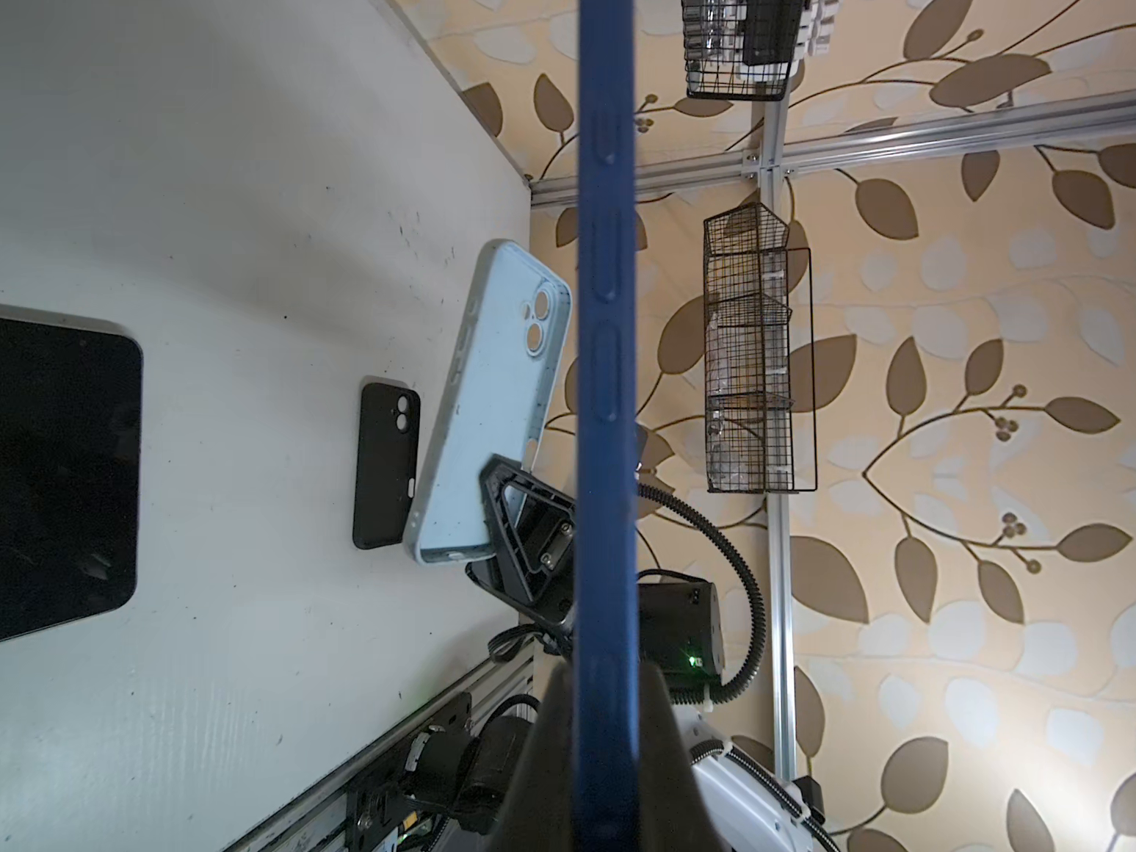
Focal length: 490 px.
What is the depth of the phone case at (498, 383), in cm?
23.8
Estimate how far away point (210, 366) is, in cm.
33.7
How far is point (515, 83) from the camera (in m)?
0.672
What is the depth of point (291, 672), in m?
0.393
